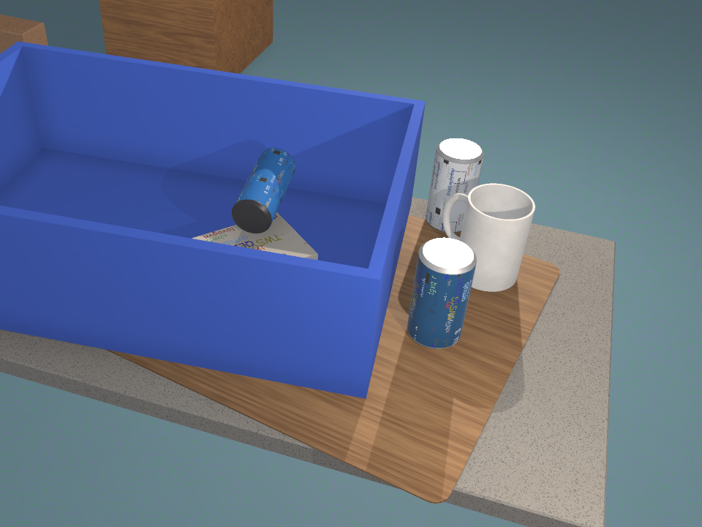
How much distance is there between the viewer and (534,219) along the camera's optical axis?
2.285m

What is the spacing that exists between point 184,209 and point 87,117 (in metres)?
0.221

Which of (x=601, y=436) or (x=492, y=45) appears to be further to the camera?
(x=492, y=45)

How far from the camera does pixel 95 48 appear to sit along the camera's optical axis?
9.950 ft

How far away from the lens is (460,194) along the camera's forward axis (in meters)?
1.002

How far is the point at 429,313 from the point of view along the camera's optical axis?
876 millimetres

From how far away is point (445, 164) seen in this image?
1.035 m

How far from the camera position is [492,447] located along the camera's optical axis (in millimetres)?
803

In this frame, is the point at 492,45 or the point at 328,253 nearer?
the point at 328,253

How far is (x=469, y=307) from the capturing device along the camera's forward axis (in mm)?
974

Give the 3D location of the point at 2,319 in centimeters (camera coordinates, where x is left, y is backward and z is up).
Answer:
(40.0, -87.6, -6.4)

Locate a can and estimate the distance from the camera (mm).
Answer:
[263,191], 975 mm

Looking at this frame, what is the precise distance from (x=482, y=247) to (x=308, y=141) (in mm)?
310

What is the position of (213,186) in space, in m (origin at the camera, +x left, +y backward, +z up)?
(0.207, -1.150, 0.116)

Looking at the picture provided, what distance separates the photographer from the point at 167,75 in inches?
42.69

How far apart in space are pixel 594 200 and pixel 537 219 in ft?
0.787

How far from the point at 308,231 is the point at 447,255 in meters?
0.278

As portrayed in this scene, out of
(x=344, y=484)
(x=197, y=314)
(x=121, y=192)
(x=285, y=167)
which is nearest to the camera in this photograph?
(x=197, y=314)
